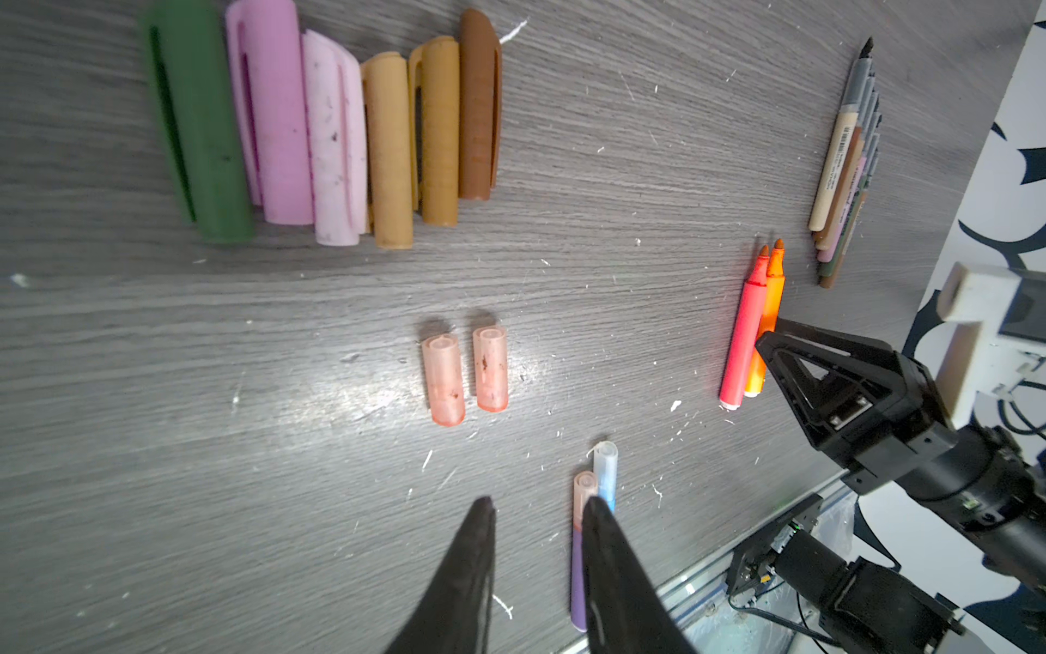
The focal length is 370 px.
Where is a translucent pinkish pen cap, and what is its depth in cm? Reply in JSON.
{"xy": [441, 355], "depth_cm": 15.1}
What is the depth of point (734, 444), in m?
0.34
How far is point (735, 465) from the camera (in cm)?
35.4
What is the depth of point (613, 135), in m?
0.18
